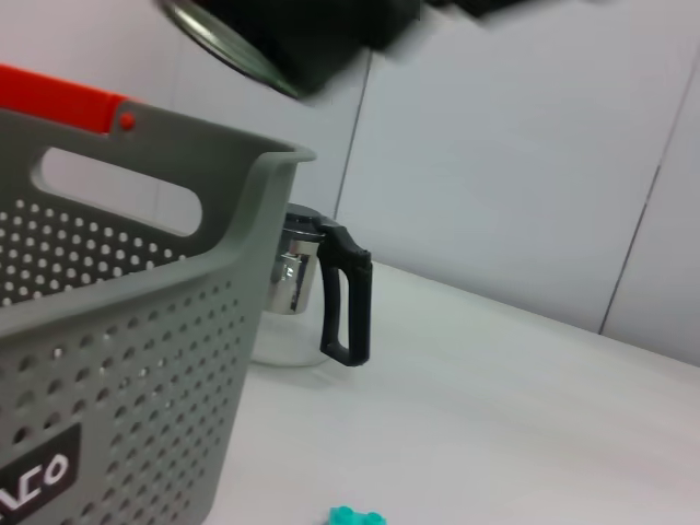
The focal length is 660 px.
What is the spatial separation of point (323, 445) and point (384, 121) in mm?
553

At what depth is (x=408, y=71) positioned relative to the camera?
0.86m

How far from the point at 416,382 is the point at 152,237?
0.28 m

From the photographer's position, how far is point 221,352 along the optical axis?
0.28 metres

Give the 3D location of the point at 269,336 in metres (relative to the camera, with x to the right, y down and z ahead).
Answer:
(-0.059, 0.056, 0.539)

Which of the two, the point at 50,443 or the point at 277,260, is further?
the point at 277,260

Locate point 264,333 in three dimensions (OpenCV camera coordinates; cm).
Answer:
(-6.4, 5.3, 53.8)

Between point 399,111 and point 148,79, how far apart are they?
40.9 centimetres

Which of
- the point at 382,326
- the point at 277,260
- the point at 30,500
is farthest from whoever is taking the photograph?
the point at 382,326

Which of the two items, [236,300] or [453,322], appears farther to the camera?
[453,322]

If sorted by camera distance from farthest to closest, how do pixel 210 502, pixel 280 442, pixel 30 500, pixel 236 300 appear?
pixel 280 442 → pixel 210 502 → pixel 236 300 → pixel 30 500

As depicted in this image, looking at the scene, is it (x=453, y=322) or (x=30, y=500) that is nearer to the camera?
(x=30, y=500)

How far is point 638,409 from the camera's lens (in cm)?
61.5

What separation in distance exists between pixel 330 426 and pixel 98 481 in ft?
0.85

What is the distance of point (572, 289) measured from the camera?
2.793ft

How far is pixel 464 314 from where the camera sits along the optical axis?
781 mm

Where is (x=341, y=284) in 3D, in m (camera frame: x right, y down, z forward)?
(-0.001, 0.014, 0.527)

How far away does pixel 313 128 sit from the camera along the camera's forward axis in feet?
2.84

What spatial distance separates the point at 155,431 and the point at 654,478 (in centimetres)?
40.0

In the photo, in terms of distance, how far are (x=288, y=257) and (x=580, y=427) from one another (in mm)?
278

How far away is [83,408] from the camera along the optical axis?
7.74 inches

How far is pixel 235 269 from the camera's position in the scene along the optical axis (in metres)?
0.26

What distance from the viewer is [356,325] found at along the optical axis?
506 mm
